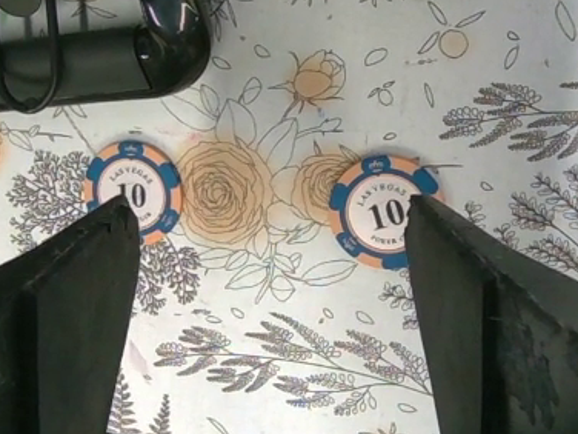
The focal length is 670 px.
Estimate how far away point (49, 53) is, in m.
0.23
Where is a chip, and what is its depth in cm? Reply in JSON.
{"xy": [385, 179], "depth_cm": 22.6}
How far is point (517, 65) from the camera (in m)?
0.21
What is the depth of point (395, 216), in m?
0.23
